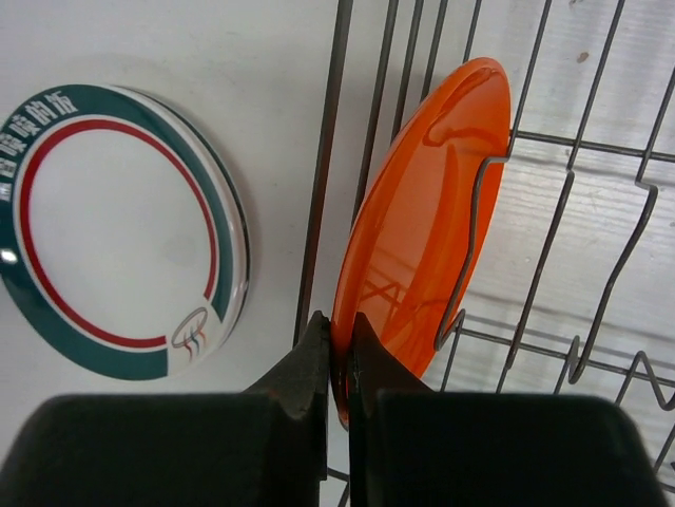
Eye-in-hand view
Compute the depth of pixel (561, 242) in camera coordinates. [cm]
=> 22.8 cm.
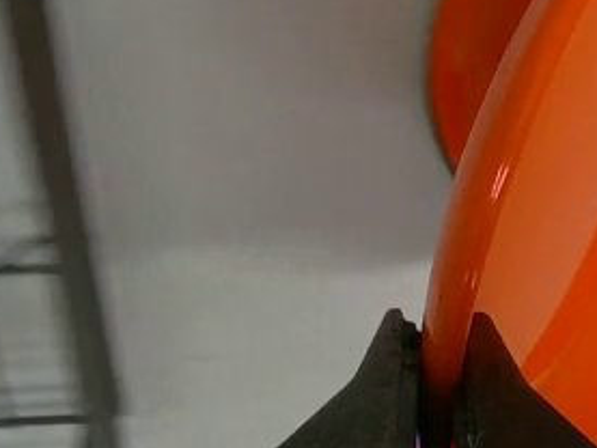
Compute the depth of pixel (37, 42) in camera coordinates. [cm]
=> 29.8 cm.
